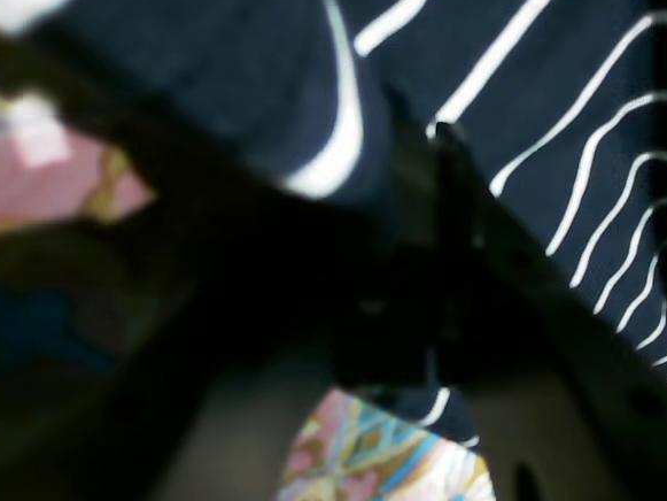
(1) Check the photo: how much farther is the surface at (330, 500) than the surface at (563, 399)? Answer in a sentence.
Solution: My estimate is 78 mm.
(2) Check the photo: how much farther is the surface at (346, 500) than the surface at (15, 63)? Answer in a sentence.
Solution: My estimate is 73 mm.
(3) Check the photo: how much farther is the surface at (125, 239) than the surface at (582, 453)? Answer in a sentence.
Solution: My estimate is 31 mm.
(4) Would you say the surface at (95, 206) lies more than 60 mm from where the camera is? Write 1 for yes and 0 for no.
Solution: 1
(5) What distance is there between the surface at (582, 453) and the surface at (95, 206)? Tell me briefly.
Solution: Roughly 69 mm in a straight line.
